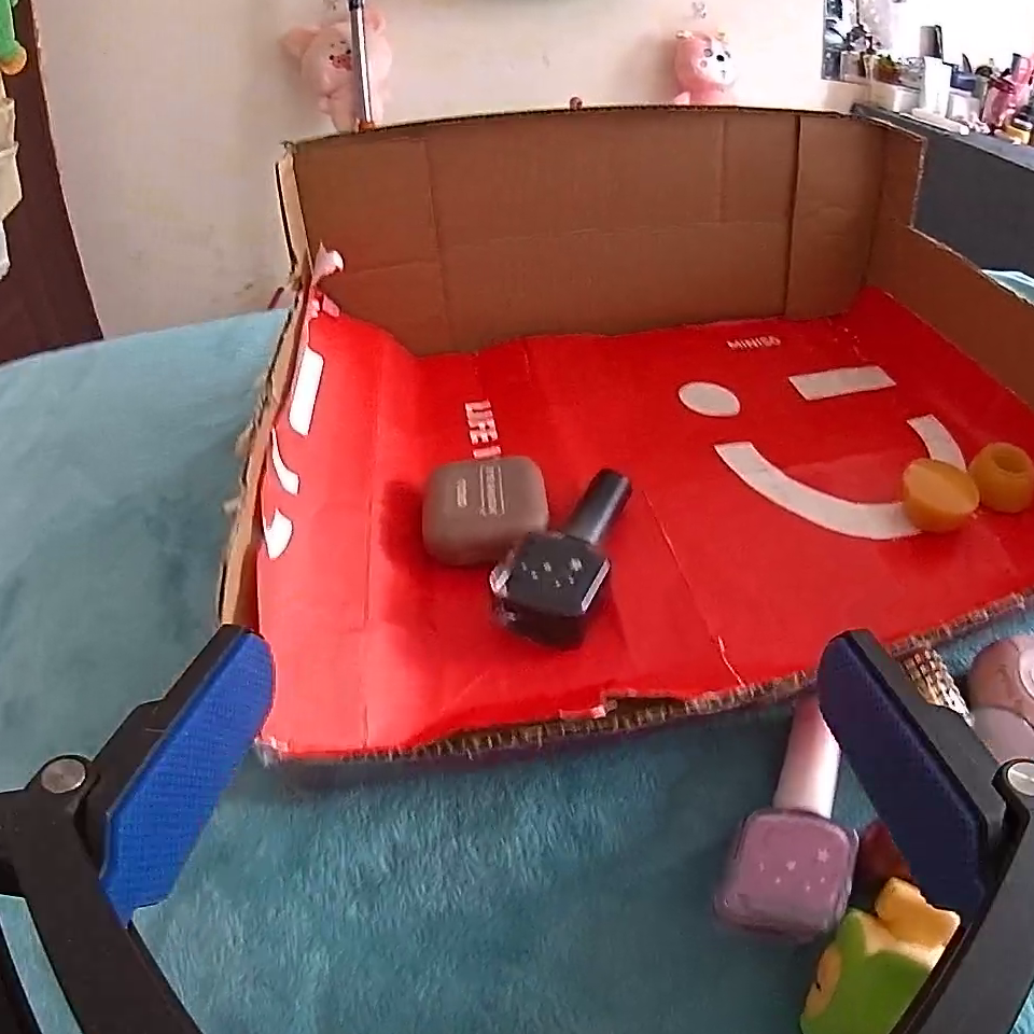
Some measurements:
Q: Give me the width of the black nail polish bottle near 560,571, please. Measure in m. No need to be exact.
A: 0.03m.
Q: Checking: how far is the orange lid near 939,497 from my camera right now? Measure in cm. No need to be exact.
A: 24cm.
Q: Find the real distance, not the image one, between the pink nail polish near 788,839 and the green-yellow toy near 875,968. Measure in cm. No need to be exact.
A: 5cm.
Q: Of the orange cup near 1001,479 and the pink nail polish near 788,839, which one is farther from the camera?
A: The orange cup.
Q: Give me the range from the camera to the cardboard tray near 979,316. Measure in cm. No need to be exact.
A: 30cm.
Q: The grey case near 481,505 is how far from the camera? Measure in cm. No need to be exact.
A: 25cm.
